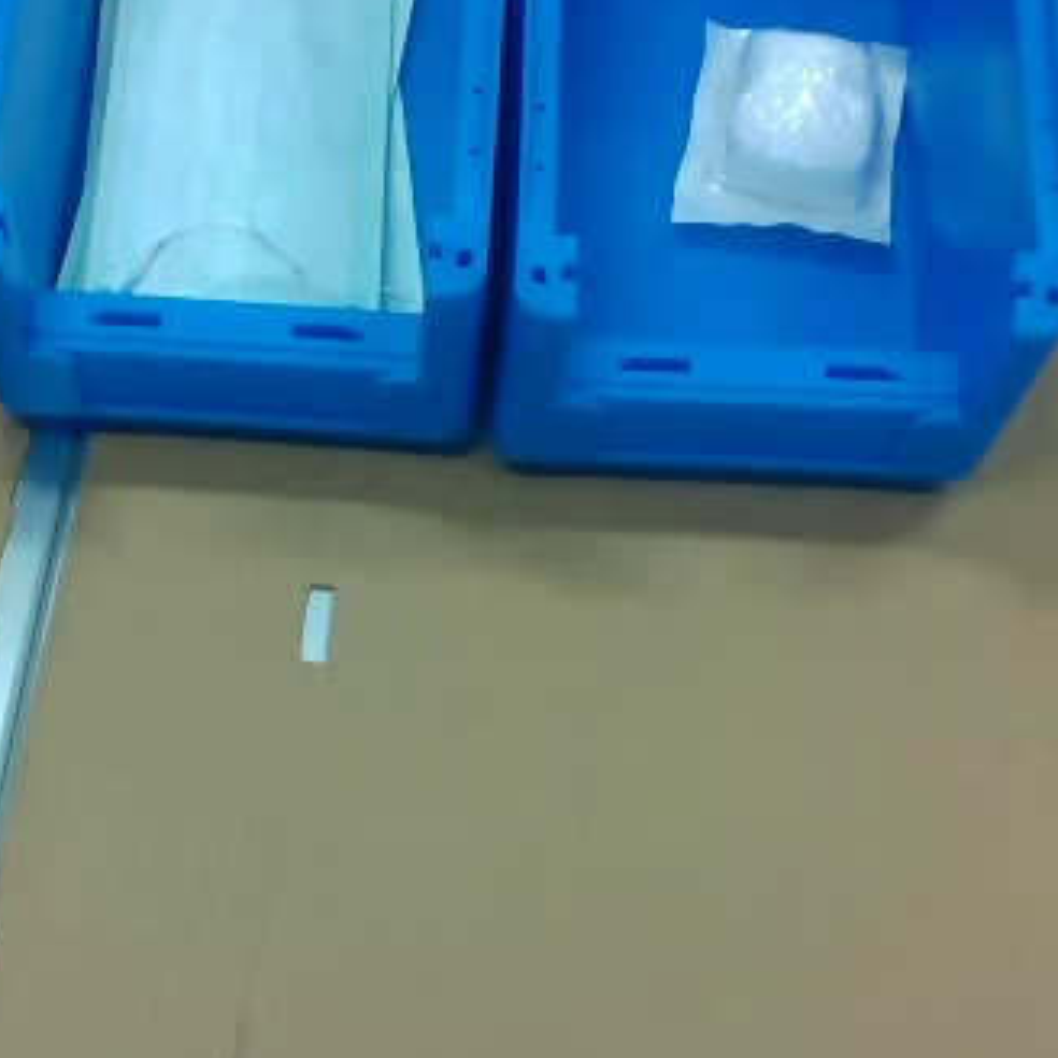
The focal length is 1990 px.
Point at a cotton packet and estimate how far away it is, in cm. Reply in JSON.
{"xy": [801, 108], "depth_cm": 65.3}
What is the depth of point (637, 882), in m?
0.554
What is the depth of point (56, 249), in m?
0.627
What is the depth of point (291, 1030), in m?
0.530
